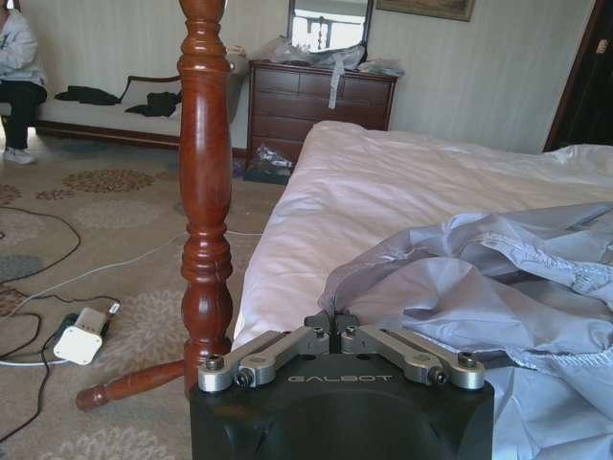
**Depth of pixel (x=575, y=116) from the viewer? A rough figure will do.**
Around 3.33 m.

**I'm checking: pixel (x=338, y=14) further than 2 m from the camera?**
Yep

**What distance is pixel (x=206, y=88) from the camera at? A rough figure will do.**
About 0.63 m.

